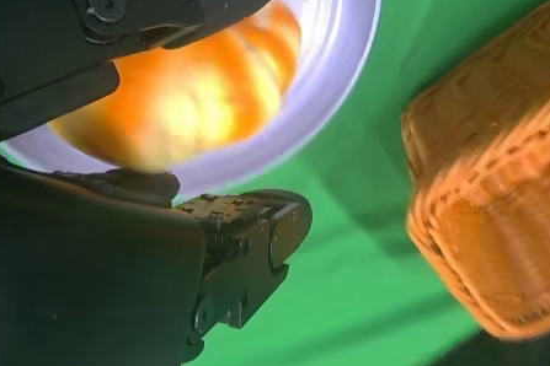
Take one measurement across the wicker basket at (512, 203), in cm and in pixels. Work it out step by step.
Physical span ≈ 18.6 cm
Edge pixels: (500, 35), (500, 338)
Apparent span = 338 − 35 = 303 px
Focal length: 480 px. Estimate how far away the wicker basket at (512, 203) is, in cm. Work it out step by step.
Distance from the camera = focal length × physical span / apparent span = 480 × 18.6 / 303 = 29.5 cm
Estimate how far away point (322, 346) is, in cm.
40.8
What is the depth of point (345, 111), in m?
0.278
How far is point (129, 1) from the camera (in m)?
0.081
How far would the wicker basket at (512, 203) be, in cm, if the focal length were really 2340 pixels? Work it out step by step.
Distance from the camera = focal length × physical span / apparent span = 2340 × 18.6 / 303 = 143.6 cm
